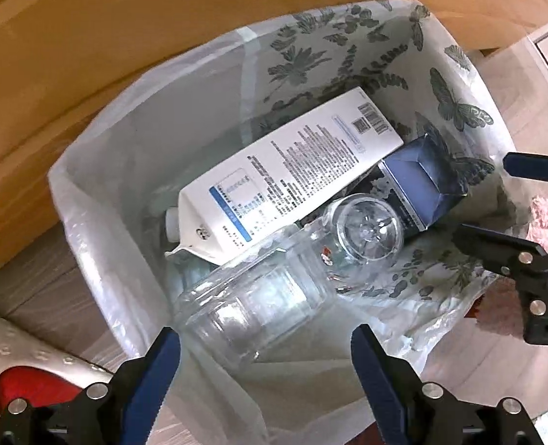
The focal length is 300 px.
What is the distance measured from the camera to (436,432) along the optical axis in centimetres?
5.0

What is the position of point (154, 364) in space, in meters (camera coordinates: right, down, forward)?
(-0.038, 0.045, 0.082)

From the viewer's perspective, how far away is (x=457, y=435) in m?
0.047

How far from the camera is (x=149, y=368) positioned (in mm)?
78

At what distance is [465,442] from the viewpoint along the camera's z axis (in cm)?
5.3

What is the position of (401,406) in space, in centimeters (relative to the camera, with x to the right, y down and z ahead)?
(3.5, 4.8, 6.3)

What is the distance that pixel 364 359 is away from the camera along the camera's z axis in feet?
0.306

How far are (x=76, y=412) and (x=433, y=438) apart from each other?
89mm

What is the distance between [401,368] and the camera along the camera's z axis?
0.080 meters

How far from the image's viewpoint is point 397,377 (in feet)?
0.246

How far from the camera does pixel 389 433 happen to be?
0.205ft

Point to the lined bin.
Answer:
[112,199]
